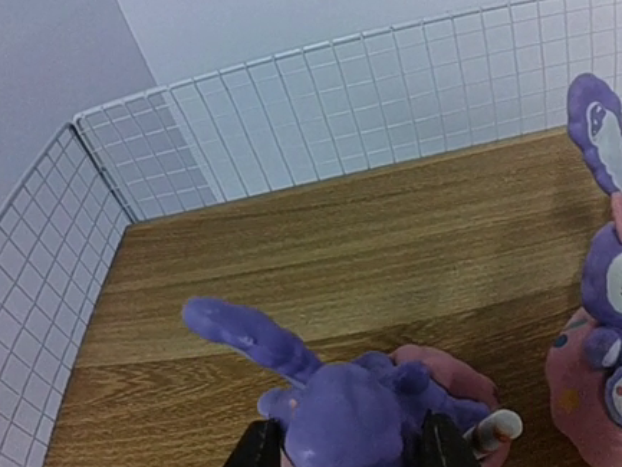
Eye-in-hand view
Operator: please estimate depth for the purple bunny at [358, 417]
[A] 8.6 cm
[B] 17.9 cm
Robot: [A]
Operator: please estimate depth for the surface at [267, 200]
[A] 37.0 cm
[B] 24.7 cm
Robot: [B]
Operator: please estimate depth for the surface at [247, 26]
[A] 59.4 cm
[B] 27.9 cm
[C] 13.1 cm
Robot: [A]
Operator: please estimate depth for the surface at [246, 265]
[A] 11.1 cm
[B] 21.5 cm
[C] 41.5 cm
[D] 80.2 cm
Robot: [B]
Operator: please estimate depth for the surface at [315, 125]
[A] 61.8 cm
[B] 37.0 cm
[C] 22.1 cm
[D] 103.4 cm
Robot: [A]
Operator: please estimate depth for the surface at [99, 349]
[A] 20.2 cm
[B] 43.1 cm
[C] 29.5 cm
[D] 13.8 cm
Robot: [A]
